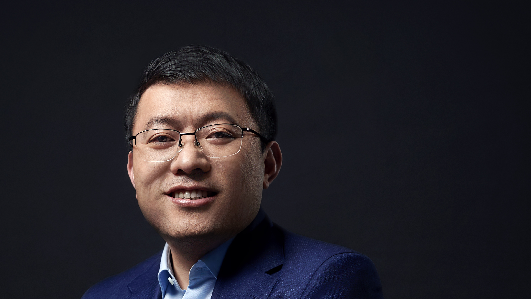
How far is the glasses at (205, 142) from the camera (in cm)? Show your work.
Opposite edges: (132, 145), (260, 135)
True span ≈ 15.3 cm
Span in pixels = sqrt((260 - 132)^2 + (145 - 135)^2) = 128 px
Focal length ≈ 1550 px
Distance = focal length * true span / span in pixels = 1550 * 15.3 / 128 = 185.3 cm
